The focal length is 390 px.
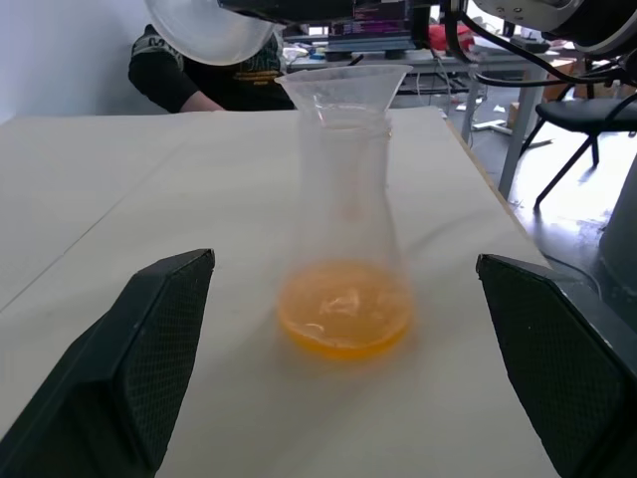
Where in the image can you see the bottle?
(345, 259)

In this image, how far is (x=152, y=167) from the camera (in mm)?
531

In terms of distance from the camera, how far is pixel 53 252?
0.35 m

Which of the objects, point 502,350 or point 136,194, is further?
point 136,194

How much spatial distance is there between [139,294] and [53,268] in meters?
0.33

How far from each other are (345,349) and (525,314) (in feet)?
0.54

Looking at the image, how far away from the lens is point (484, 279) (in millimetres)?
99

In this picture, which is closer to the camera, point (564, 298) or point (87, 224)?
point (564, 298)

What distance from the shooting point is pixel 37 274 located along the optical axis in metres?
0.33

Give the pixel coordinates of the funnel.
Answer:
(343,84)

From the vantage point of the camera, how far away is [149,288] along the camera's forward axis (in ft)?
0.23

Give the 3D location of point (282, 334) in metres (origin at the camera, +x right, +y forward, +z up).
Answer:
(-0.022, 0.249, -0.059)

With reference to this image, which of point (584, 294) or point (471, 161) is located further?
point (471, 161)

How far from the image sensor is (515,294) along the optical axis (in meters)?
0.08

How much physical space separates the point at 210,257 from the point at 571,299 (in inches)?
3.15

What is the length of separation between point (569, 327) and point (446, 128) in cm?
60.1

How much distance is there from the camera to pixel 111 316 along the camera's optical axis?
0.211 ft

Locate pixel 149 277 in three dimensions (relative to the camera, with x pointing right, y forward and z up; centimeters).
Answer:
(-3.2, 7.5, -0.7)

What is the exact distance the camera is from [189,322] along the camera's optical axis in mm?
82
